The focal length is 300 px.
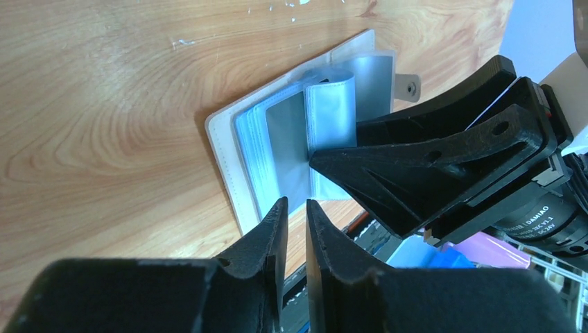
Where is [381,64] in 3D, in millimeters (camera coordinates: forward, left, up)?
(206, -56, 72)

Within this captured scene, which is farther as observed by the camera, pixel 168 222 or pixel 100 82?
pixel 168 222

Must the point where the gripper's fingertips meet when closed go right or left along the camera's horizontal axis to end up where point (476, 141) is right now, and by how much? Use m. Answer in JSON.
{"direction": "right", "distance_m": 0.086}

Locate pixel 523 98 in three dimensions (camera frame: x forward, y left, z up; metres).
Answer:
(0.150, -0.114, 0.036)

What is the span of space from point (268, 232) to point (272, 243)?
0.034 ft

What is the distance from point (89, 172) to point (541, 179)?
0.628 feet

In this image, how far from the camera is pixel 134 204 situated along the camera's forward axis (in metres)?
0.137

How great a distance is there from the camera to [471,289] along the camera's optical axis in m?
0.032

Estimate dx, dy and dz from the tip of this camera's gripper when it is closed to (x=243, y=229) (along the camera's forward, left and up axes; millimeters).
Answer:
(45, 35, -21)

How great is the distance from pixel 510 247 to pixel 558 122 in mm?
763

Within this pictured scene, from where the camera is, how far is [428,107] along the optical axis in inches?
7.44

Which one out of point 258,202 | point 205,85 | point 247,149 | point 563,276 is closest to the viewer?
point 205,85

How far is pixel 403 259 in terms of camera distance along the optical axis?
564mm

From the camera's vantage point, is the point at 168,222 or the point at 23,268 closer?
the point at 23,268

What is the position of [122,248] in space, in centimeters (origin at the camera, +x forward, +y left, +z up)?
(13.9, 8.3, -3.7)

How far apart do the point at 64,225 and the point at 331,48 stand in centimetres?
17.8

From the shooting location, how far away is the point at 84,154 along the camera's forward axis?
0.115 m

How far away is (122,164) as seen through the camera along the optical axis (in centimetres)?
12.7

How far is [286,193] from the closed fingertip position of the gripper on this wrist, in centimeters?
6.0

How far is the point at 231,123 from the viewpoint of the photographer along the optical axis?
0.521 ft

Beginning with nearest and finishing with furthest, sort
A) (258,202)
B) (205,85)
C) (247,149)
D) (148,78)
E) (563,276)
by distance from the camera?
1. (148,78)
2. (205,85)
3. (247,149)
4. (258,202)
5. (563,276)

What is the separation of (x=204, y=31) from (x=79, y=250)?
0.358ft

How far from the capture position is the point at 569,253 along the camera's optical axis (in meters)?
0.170

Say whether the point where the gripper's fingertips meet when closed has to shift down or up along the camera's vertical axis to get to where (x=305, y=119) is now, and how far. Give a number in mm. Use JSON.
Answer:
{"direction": "up", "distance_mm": 49}

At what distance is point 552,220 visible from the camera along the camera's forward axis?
0.525ft

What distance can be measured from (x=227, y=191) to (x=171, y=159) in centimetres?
4.2

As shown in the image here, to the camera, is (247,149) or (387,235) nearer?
(247,149)
